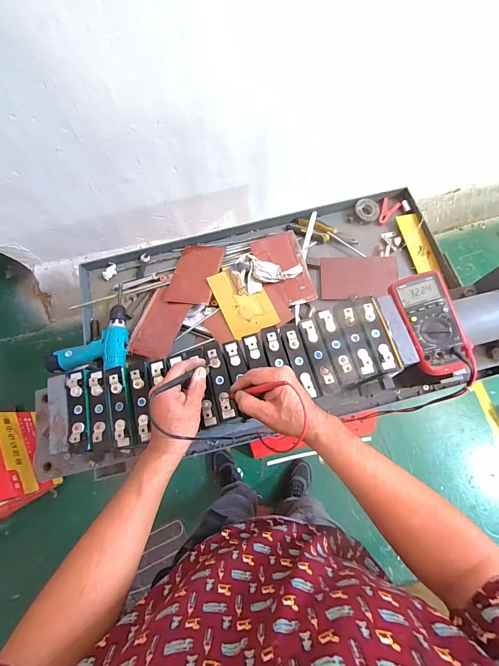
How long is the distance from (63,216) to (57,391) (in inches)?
45.48

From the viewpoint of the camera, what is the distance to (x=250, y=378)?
425mm

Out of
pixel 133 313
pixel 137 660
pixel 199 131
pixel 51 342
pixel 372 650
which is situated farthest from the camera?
pixel 51 342

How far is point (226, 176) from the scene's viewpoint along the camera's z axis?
1.248 m

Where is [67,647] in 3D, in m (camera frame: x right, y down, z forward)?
(-0.169, 0.293, 0.276)

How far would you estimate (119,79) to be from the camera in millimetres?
869

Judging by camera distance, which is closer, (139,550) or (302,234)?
(139,550)

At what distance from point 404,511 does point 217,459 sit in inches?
42.27

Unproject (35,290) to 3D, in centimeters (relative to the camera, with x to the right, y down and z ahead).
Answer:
(-115.6, -23.2, 160.0)

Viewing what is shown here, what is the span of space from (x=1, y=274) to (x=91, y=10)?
1.680 m

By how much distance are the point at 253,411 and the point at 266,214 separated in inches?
47.99

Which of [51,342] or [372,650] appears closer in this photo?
[372,650]

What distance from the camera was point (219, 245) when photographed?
0.906 meters

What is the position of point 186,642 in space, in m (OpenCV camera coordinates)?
(-0.046, 0.227, 0.217)

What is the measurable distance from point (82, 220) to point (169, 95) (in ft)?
2.316

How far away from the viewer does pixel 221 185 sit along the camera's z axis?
1288 millimetres

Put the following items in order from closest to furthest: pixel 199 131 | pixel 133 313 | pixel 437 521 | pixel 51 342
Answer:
1. pixel 437 521
2. pixel 133 313
3. pixel 199 131
4. pixel 51 342

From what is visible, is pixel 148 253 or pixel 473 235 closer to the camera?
pixel 148 253

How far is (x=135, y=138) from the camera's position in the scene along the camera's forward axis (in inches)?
40.17

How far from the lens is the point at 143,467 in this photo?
382 mm

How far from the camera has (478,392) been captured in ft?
4.574

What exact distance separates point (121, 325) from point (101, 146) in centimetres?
70.3

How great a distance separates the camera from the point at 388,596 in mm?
247
